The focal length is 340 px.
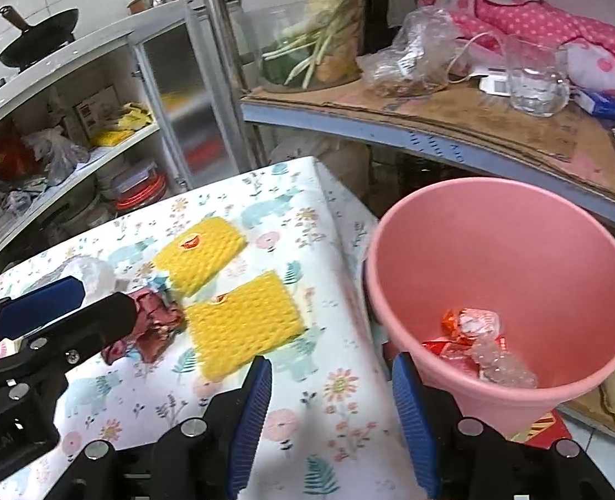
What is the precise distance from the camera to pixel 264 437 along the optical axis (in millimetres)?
173

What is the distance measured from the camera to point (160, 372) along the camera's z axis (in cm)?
22.2

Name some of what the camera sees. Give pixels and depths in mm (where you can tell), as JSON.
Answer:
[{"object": "red wrapper", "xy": [153, 326], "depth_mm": 227}, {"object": "pink bucket", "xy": [502, 264], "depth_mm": 319}, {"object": "glass jug", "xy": [535, 76]}]

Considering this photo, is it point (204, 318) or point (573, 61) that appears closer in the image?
point (204, 318)

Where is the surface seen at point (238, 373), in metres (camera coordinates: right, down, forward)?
(-0.046, 0.080, 0.209)

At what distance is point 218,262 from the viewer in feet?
0.931

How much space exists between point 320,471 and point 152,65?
975mm

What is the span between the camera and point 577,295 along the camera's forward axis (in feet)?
0.796

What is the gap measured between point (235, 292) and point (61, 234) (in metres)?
1.302

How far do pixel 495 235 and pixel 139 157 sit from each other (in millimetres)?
1263

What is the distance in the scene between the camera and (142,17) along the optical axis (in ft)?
2.303

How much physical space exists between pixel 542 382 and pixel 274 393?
0.307m

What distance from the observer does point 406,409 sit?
0.092 meters

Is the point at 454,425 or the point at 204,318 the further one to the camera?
the point at 204,318

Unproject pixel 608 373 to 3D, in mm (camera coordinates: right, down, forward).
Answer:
(173, 68, 129)

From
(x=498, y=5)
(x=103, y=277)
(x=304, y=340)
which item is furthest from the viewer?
(x=498, y=5)

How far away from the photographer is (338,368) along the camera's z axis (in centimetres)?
19.0

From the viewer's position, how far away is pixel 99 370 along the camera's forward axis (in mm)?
232
